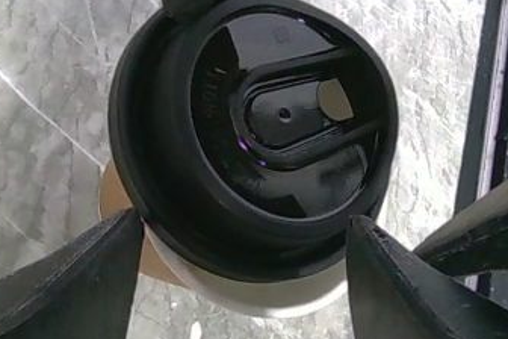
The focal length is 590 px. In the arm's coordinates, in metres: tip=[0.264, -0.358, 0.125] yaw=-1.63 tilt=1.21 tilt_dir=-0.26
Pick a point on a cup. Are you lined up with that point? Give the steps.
Cup: at (238, 298)
Spot straight below the gripper: (242, 228)
Offset right in the picture ≈ 0.008 m
Offset up in the picture ≈ -0.016 m
Picture right, in the arm's axes = (cos(yaw), sin(yaw)) = (cos(-1.63), sin(-1.63)) = (-0.059, -0.998)
Picture up, in the arm's axes = (-sin(yaw), cos(yaw)) = (0.998, -0.059)
Move = offset right × picture right + offset up × picture up = 0.008 × (-0.059, -0.998) + (-0.016) × (0.998, -0.059) = (-0.016, -0.007) m
Goal = tip + move = (0.264, -0.358) + (-0.016, -0.007) = (0.248, -0.365) m
Length of the move = √((-0.016)² + (-0.007)²) = 0.017 m
Lined up (within 0.02 m)? 0.017 < 0.02, so yes
